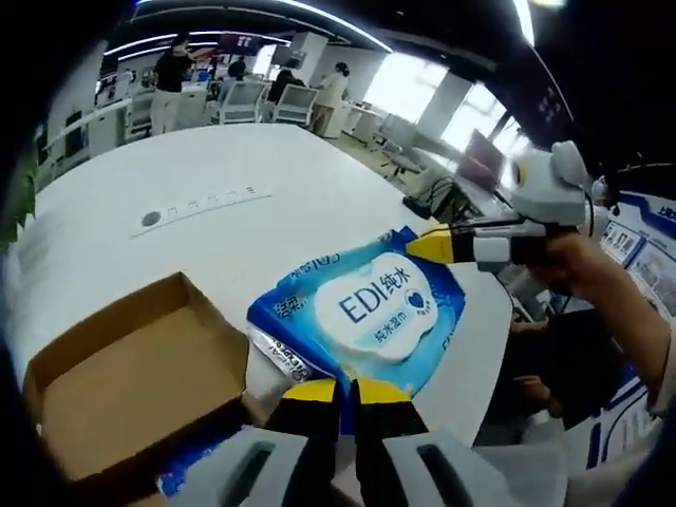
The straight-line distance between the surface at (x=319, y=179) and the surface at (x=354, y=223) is 187 mm.
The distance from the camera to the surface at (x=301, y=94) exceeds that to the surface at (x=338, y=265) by 1811 mm.
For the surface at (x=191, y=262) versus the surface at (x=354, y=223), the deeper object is the surface at (x=354, y=223).
